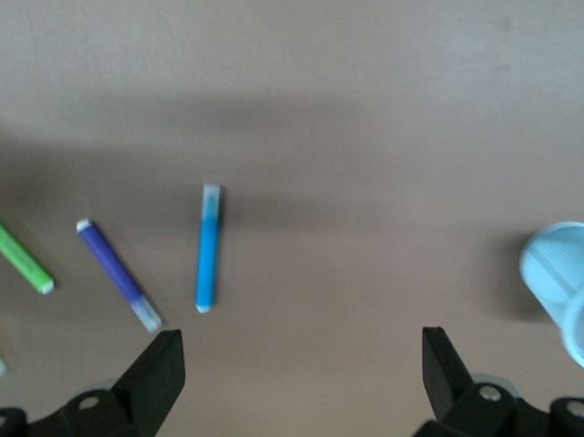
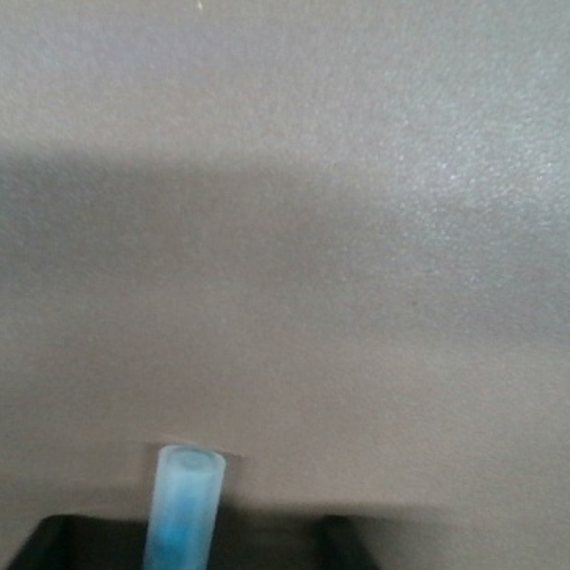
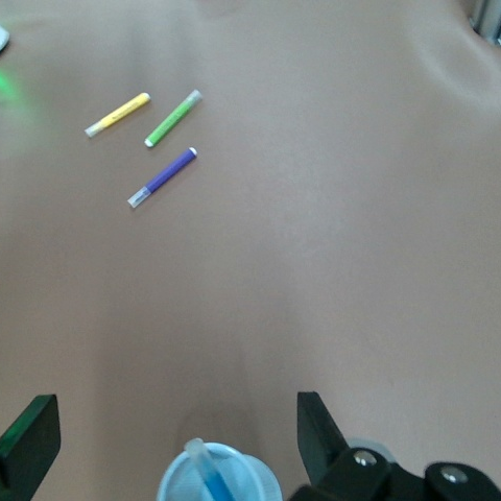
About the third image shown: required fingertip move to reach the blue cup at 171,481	Left 0.6 inches, down 6.1 inches, forward 6.3 inches
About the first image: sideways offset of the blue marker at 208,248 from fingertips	Left 4.2 inches
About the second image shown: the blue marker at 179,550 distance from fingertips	1.0 inches
